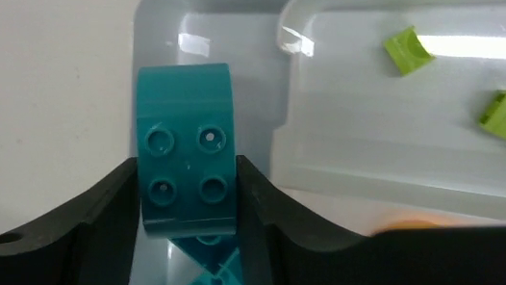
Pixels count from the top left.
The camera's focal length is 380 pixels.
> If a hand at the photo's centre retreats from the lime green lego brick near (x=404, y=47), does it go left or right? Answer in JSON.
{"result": "left"}
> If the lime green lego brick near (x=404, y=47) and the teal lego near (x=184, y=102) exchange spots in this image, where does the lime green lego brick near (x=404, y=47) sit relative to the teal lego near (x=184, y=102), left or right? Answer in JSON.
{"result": "left"}
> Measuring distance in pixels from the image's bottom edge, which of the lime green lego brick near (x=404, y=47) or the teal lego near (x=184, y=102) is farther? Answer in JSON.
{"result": "the lime green lego brick"}
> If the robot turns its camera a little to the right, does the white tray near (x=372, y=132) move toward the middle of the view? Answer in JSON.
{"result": "yes"}
